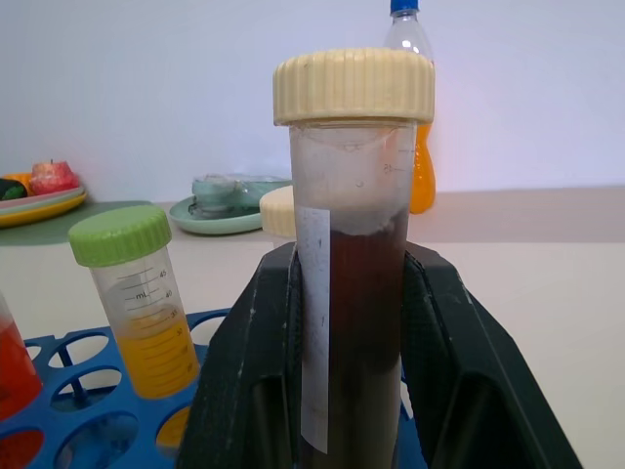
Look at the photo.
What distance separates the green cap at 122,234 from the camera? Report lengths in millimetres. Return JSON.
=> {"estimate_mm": 130}
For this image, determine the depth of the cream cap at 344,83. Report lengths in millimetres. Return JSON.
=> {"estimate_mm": 67}
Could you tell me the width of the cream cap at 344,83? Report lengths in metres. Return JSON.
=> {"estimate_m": 0.012}
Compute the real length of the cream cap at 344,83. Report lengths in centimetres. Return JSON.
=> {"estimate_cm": 3.1}
